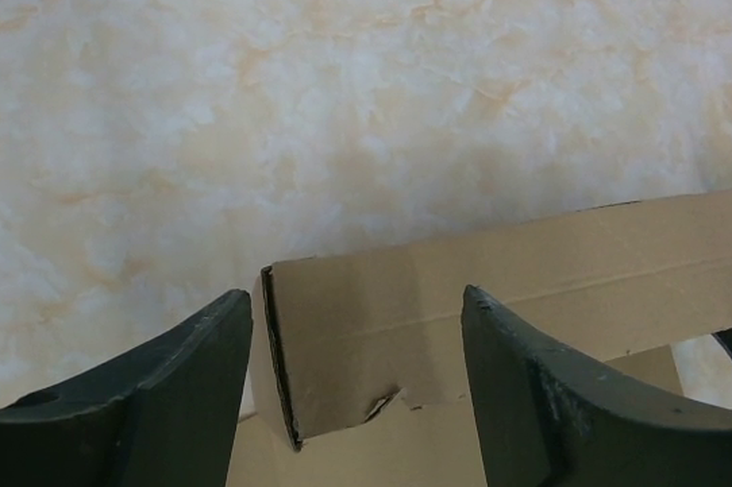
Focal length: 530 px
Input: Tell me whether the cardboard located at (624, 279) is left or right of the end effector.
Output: right
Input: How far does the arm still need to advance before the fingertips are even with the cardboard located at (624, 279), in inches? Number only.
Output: 1.6
